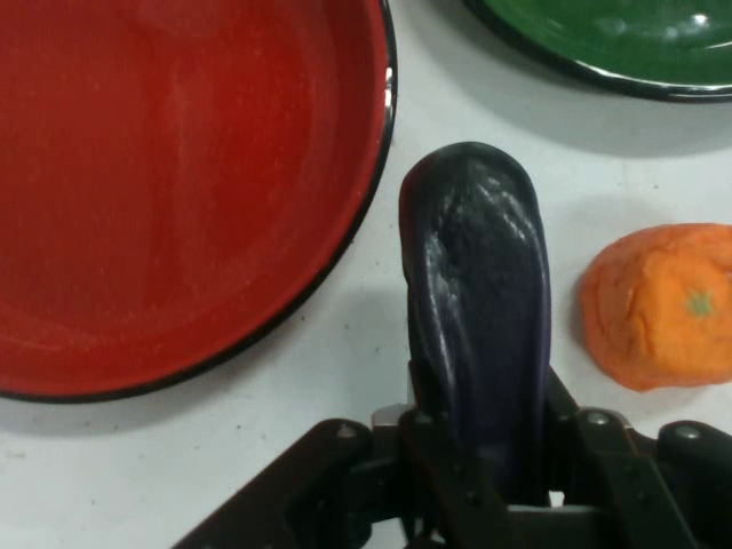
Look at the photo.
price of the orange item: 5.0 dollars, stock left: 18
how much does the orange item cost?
the orange item costs 5.0 dollars.

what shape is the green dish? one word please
round

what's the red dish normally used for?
it's normally used for holding or serving food.

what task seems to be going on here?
moving an eggplant with a gripper

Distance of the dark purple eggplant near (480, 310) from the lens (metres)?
Relative to the camera, the dark purple eggplant near (480, 310) sits at a depth of 0.159m.

